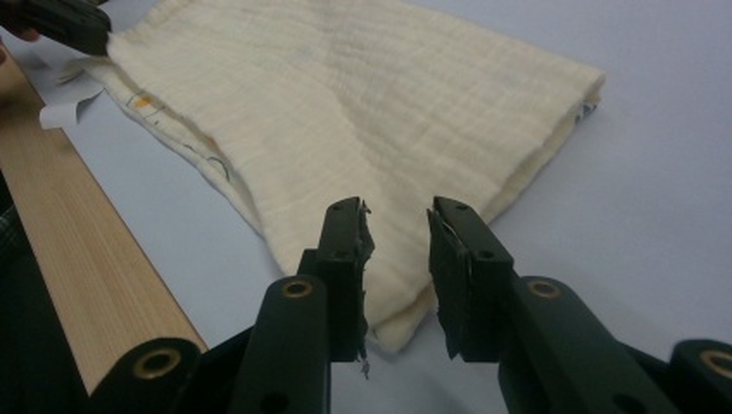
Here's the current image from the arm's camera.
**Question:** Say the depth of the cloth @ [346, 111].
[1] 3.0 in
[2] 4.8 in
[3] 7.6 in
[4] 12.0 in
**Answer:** 3

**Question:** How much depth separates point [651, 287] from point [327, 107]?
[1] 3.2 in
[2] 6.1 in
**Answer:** 1

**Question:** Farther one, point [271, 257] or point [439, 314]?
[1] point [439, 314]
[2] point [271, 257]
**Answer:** 2

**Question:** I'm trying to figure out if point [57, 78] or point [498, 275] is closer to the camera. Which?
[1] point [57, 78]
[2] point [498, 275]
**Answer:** 2

